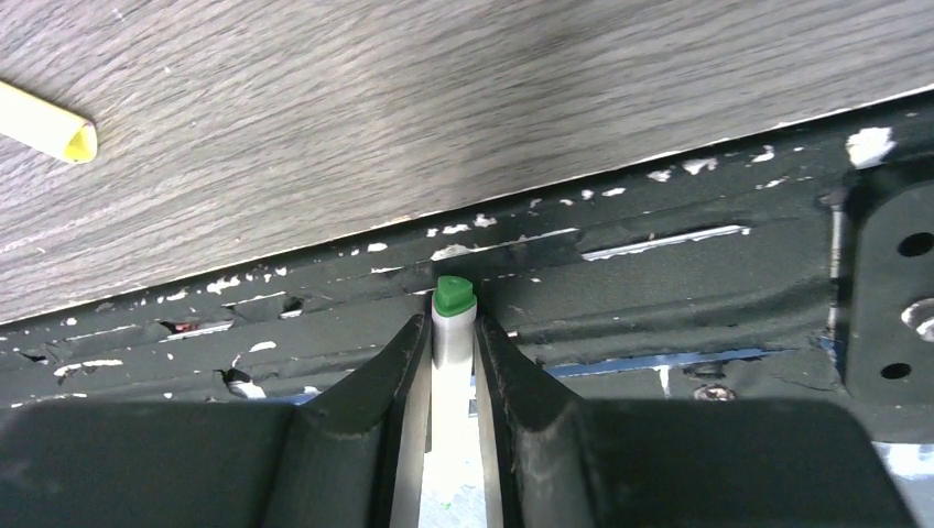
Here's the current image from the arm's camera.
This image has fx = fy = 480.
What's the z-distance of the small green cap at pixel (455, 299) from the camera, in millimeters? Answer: about 135 millimeters
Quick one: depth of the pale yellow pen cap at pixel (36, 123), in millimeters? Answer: about 125 millimeters
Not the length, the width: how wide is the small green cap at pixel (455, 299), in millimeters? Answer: about 12 millimeters
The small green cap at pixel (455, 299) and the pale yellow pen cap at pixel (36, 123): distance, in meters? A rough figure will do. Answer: about 0.12 meters
